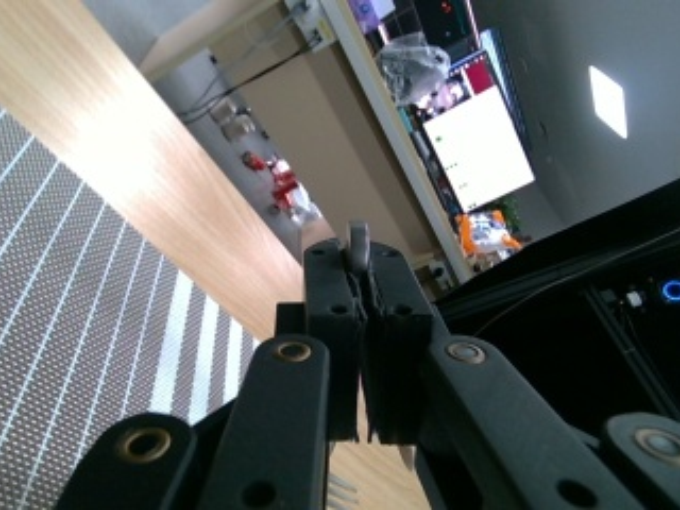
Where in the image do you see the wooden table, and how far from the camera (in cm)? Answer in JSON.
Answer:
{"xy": [124, 149], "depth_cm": 22.9}

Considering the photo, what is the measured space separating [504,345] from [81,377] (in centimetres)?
154.4

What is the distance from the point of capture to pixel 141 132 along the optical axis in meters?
0.250

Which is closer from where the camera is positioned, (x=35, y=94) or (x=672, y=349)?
(x=35, y=94)

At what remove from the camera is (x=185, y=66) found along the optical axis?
197.3 cm

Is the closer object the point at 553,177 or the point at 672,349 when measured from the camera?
the point at 672,349

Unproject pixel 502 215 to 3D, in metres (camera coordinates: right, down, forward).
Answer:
(0.821, -0.200, 2.399)

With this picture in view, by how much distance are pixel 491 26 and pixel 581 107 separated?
4.759 ft

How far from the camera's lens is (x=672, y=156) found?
3579mm

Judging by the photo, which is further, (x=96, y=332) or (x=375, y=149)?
(x=375, y=149)

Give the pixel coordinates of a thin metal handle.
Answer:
[355, 247]

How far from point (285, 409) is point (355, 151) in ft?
5.296

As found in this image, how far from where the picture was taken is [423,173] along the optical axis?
170.3 cm

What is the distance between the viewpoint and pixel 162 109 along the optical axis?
282 mm

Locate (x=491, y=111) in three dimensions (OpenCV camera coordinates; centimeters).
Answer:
(62.6, -59.5, 195.3)

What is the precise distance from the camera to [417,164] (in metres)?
1.662

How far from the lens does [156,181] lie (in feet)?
0.801

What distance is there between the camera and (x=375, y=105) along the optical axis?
1500 millimetres

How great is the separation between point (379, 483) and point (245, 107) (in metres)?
2.141
